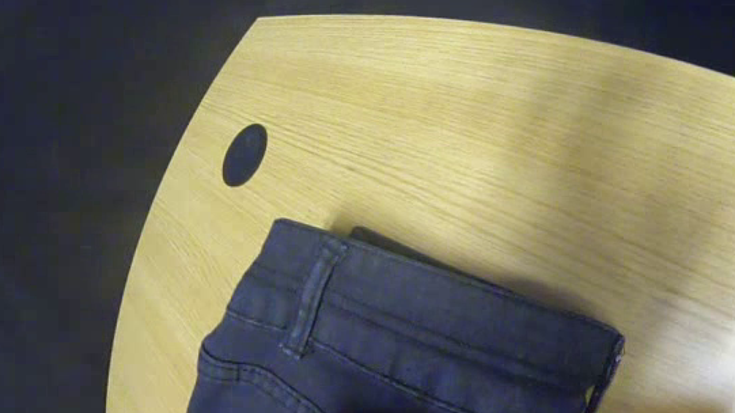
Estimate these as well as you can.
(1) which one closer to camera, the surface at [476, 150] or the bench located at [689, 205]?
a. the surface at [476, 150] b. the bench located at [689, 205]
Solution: b
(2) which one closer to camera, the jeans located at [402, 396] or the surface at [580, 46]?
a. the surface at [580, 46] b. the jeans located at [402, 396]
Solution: b
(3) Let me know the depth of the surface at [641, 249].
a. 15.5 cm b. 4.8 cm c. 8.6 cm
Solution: a
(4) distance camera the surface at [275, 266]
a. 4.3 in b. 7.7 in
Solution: b
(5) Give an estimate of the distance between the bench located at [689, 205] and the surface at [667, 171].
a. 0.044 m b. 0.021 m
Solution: b
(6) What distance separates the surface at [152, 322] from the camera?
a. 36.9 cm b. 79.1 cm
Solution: a
